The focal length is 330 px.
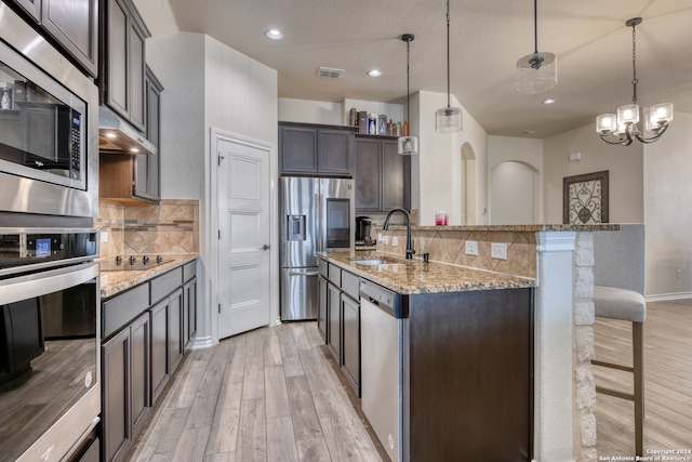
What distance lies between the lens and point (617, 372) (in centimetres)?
252

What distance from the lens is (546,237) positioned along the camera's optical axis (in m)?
1.49

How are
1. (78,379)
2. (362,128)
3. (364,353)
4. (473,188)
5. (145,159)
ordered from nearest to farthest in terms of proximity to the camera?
(78,379) < (364,353) < (145,159) < (362,128) < (473,188)

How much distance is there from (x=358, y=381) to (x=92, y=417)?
128 cm

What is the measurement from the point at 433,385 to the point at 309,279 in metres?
2.83

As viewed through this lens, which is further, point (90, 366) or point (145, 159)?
point (145, 159)

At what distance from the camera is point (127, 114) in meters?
2.07

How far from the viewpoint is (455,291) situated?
4.73ft

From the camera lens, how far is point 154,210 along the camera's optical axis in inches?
125

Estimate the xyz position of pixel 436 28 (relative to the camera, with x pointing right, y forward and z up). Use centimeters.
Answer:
(87, 321, 195)

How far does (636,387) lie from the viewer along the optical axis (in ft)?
5.56

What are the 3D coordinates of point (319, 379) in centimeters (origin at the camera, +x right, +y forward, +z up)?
(-20, 255, -113)

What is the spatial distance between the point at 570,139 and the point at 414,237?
5.57 meters

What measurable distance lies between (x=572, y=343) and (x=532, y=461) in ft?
1.89

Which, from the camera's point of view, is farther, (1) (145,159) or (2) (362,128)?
(2) (362,128)

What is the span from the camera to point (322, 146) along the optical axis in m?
4.43

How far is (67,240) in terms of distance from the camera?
1.08 meters

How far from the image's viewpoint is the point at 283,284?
13.3 feet

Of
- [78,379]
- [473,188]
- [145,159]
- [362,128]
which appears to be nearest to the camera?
[78,379]

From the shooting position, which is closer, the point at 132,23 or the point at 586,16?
the point at 132,23

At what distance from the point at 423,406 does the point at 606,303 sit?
119cm

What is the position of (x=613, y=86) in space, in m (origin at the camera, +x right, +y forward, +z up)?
(3.56, 4.43, 1.93)

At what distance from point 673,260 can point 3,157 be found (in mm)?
7532
